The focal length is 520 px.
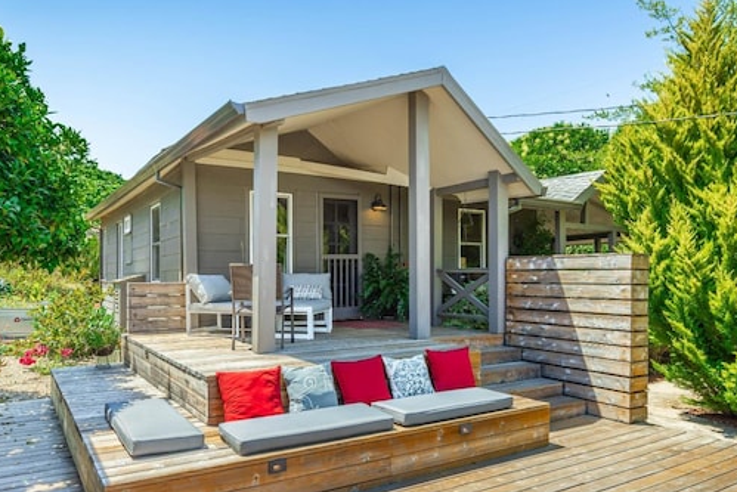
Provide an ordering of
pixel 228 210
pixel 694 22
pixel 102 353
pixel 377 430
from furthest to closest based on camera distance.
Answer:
pixel 102 353, pixel 228 210, pixel 694 22, pixel 377 430

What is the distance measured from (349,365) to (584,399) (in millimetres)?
2747

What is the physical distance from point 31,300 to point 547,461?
41.0 ft

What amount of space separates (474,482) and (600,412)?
2.36m

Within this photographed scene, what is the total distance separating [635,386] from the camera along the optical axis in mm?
5236

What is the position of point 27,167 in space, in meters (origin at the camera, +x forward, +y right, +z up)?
(4.76, -3.23, 0.74)

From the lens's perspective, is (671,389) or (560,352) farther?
(671,389)

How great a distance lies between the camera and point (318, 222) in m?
7.77

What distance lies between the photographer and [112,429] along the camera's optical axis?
3.51 m

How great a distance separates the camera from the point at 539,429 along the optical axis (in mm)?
4449

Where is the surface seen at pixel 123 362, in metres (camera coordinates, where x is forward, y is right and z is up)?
(6.32, -3.09, -1.47)

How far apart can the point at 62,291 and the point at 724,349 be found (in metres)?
9.48

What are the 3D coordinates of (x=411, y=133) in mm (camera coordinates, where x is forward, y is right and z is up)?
(5721, 450, 1210)

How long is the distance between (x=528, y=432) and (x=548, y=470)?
473 millimetres

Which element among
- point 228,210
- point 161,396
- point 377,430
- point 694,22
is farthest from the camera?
point 228,210

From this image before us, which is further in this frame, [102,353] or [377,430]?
[102,353]

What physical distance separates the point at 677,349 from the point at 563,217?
5329 mm

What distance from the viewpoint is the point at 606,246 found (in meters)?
13.0

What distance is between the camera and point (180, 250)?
6.75 metres

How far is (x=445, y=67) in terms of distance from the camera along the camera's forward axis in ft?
18.5

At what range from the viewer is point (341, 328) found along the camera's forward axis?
6.95 meters

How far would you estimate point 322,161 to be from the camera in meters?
7.70

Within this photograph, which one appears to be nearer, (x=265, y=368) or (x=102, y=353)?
(x=265, y=368)
